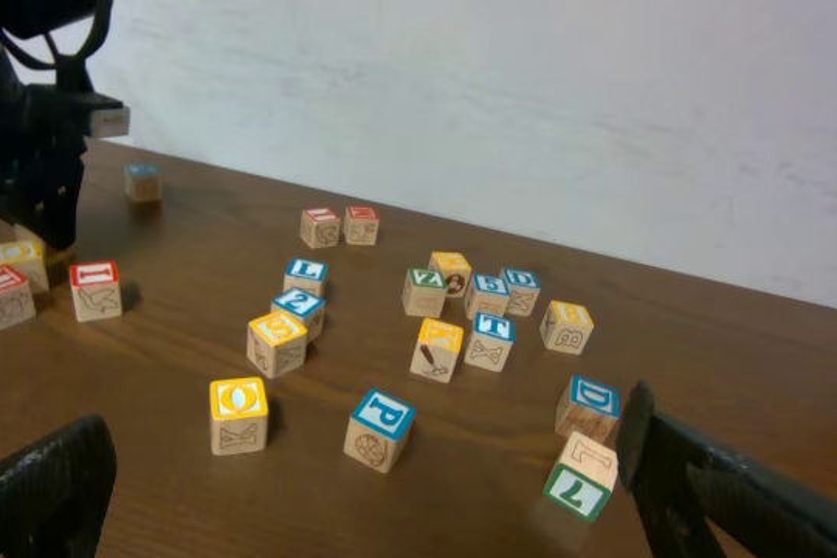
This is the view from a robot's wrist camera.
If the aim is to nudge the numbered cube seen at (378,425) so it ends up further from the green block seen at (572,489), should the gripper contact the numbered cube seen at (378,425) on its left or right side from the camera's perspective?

right

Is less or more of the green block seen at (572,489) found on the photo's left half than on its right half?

less

